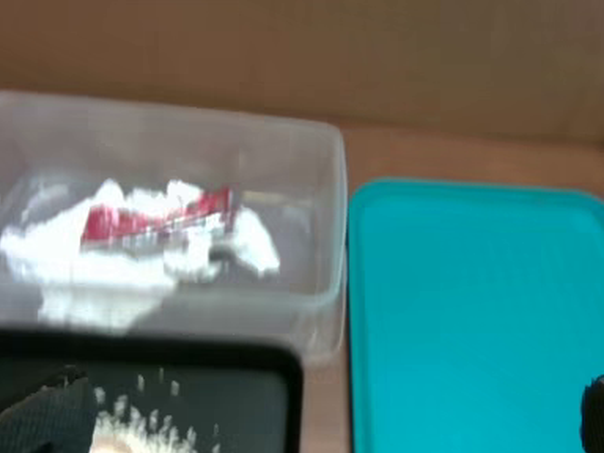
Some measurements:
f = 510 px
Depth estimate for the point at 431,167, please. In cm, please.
approximately 59.1 cm

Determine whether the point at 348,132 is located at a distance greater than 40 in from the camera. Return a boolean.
false

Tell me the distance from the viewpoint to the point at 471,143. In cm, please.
approximately 62.2 cm

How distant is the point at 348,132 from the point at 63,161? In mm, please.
approximately 312 mm

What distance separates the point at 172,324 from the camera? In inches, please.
approximately 15.1 in

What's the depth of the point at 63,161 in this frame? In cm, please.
approximately 52.0 cm

